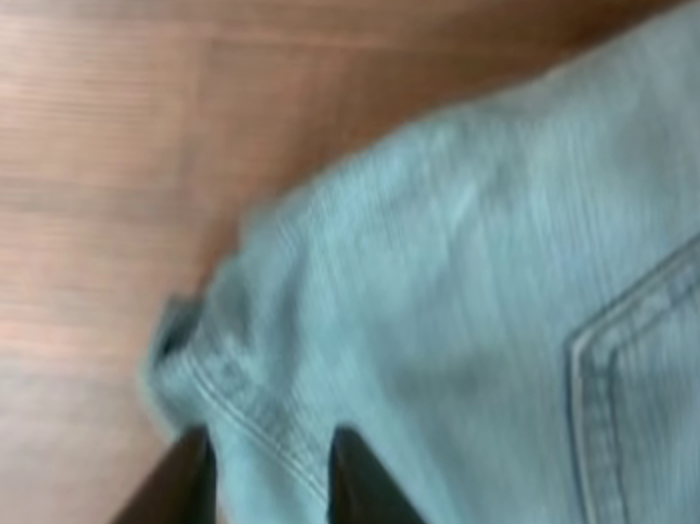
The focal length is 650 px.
Is the denim less than 0.08 metres away from the gripper tips or not?
(A) Yes
(B) No
(B) No
